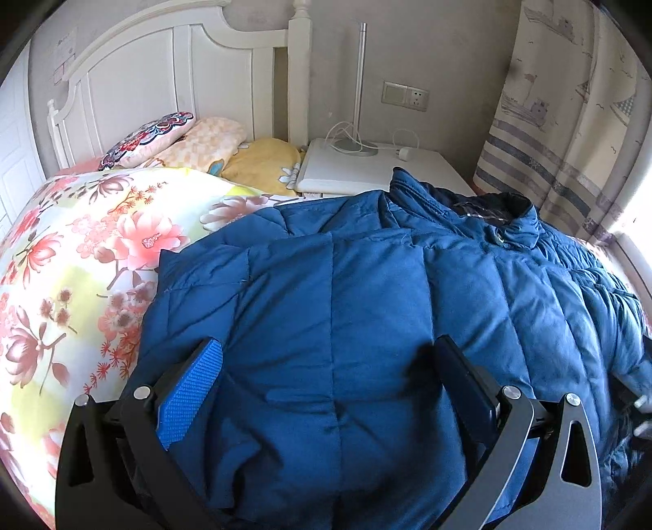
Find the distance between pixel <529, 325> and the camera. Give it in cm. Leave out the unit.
10.0

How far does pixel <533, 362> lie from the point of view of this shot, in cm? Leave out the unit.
8.6

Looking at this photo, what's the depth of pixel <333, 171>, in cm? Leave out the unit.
64.6

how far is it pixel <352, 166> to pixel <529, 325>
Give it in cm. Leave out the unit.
66.2

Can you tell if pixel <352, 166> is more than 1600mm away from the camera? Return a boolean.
false

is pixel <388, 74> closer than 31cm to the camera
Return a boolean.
false

